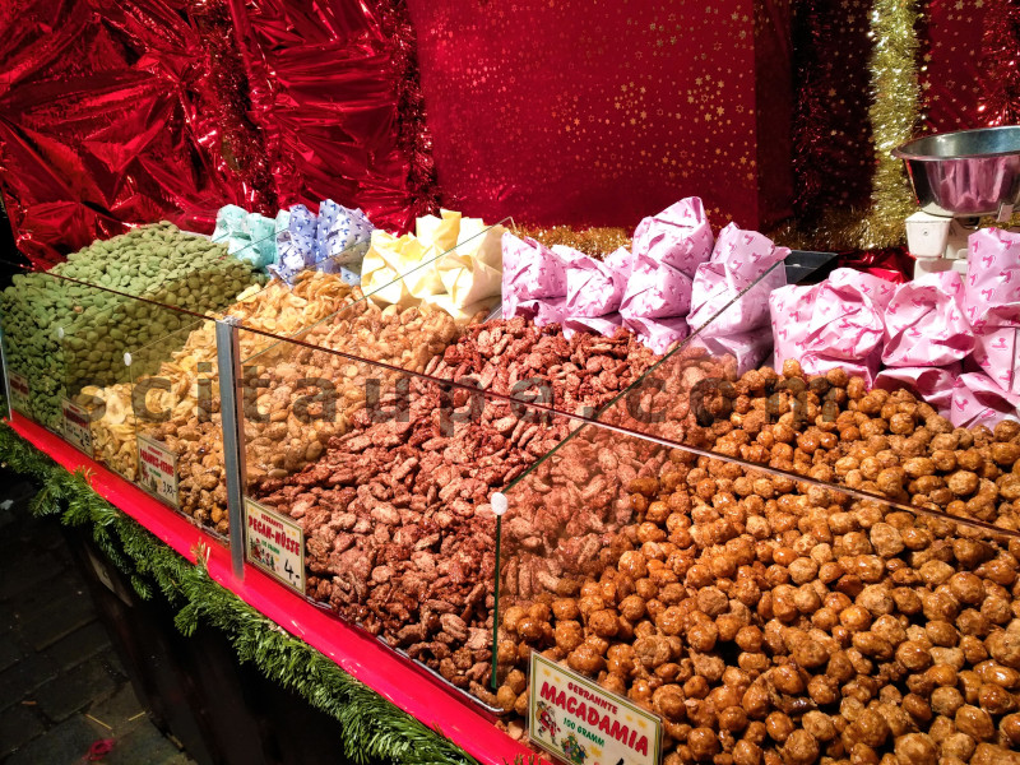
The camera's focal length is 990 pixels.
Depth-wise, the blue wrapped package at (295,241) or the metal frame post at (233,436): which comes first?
metal frame post
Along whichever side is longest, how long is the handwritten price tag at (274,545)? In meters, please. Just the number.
0.120
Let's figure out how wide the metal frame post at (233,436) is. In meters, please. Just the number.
0.023
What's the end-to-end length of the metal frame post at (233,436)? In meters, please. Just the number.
0.291
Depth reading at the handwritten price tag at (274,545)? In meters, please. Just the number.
1.053
